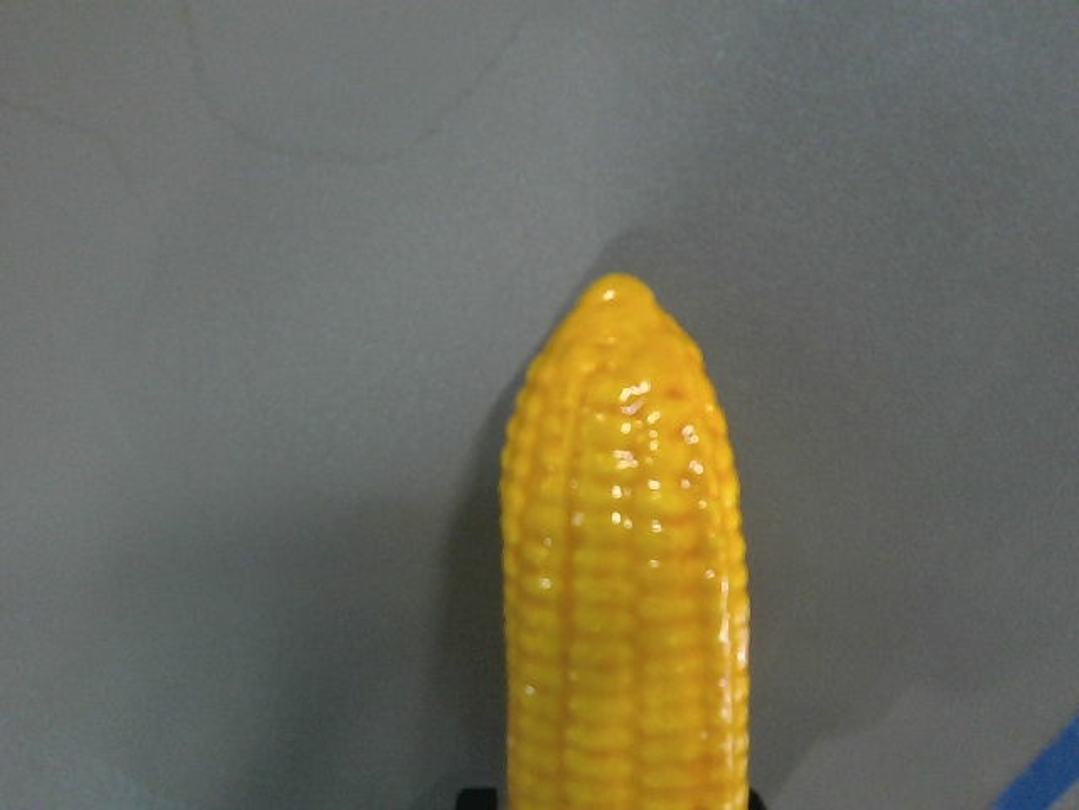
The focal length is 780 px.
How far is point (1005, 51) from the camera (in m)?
0.13
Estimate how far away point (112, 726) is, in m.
0.17
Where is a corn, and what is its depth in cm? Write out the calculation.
Pixel: (629, 574)
Edges: (502, 546), (743, 541)
Apparent size = sqrt((743 - 502)^2 + (546 - 541)^2) = 241 px
True size: about 3.9 cm
Distance from the camera = focal length * true size / apparent size = 780 * 3.9 / 241 = 12.6 cm
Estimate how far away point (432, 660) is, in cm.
15.8
